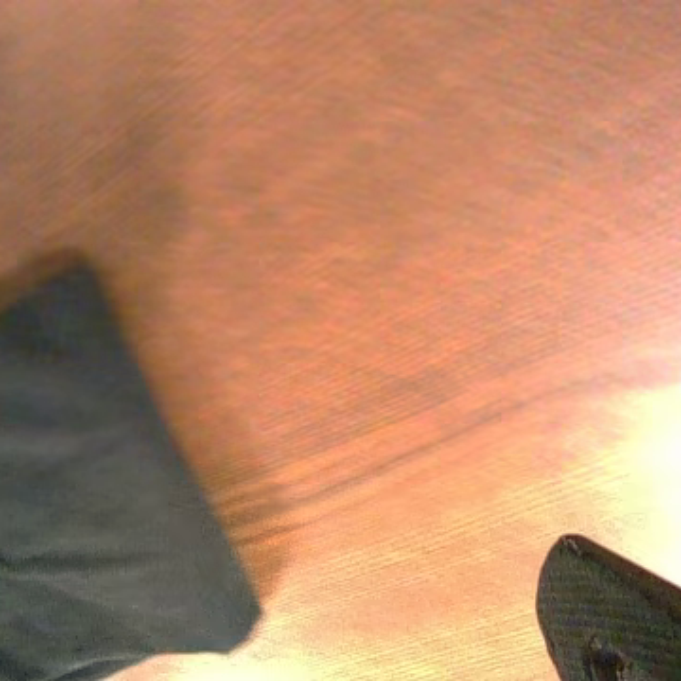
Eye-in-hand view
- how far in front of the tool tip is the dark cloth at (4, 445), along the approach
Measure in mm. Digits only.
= 199
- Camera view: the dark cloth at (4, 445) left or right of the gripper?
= left
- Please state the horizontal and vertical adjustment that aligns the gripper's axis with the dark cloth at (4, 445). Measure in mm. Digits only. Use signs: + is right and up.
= (-133, -116)
